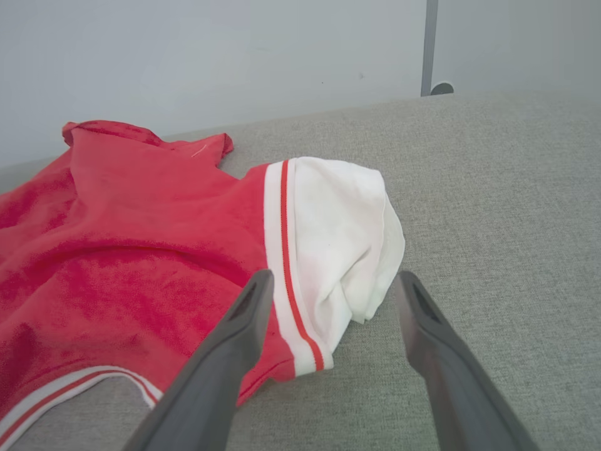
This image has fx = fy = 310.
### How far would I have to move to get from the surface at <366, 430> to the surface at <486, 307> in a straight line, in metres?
around 0.088 m

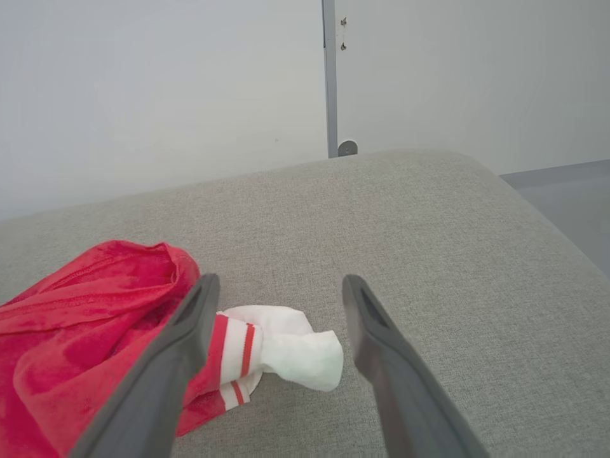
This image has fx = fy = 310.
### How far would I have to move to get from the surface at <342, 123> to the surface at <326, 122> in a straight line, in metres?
around 0.095 m

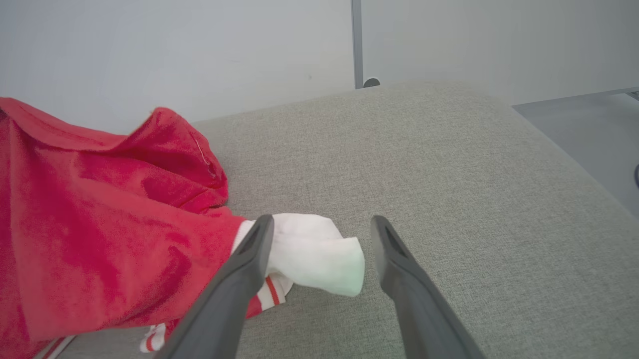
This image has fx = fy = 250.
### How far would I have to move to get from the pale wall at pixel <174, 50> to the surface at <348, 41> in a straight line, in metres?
around 0.346 m

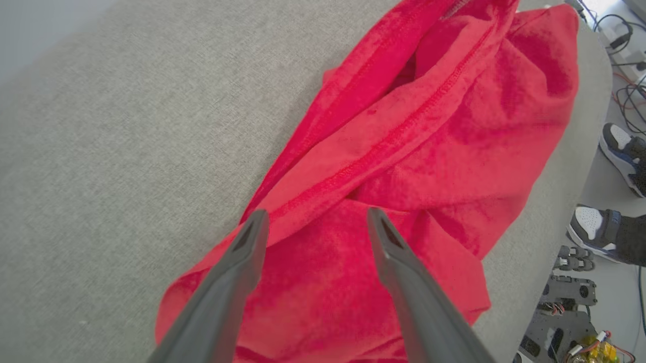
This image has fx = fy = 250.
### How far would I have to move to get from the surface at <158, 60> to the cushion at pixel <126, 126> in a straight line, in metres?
around 0.061 m

